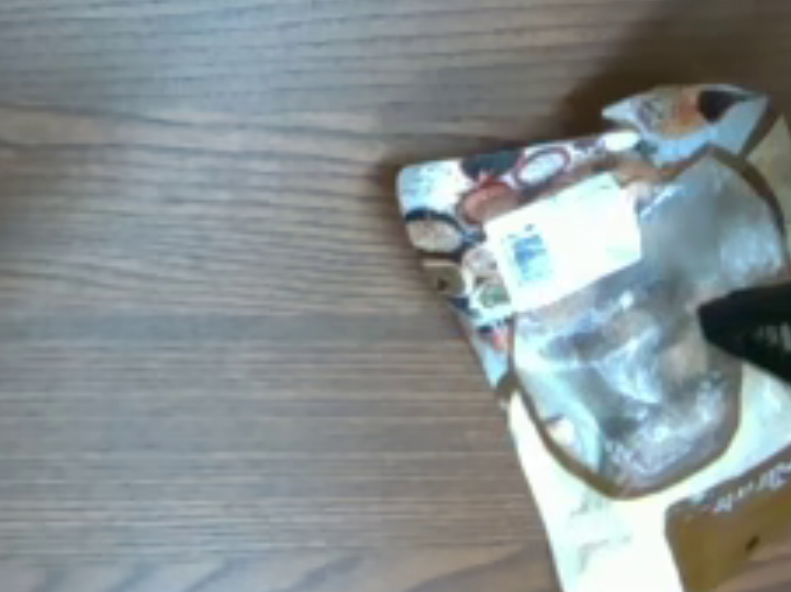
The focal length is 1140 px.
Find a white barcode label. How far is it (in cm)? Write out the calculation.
Position in the image: (561, 243)
Edges: (502, 269), (635, 214)
Apparent span = √((635 − 502)² + (269 − 214)²) = 144 px
Actual span ≈ 5.2 cm
Distance from the camera = focal length × actual span / apparent span = 1140 × 5.2 / 144 = 41.2 cm
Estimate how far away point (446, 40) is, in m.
0.417
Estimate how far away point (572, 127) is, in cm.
43.3
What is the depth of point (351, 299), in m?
0.417
